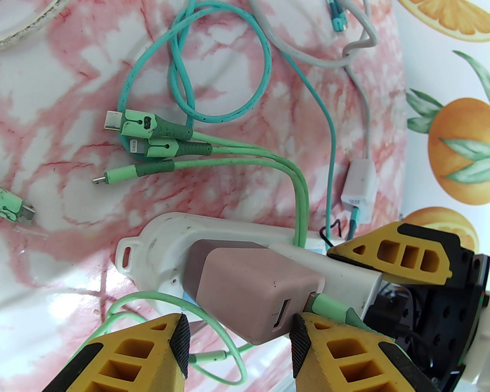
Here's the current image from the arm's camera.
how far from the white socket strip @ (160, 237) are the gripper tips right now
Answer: 4.1 cm
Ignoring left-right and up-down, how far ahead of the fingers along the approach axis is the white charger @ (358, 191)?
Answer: 14.0 cm
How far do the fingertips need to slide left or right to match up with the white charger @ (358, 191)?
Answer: right by 12.7 cm
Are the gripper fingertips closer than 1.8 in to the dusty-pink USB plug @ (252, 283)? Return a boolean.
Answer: true
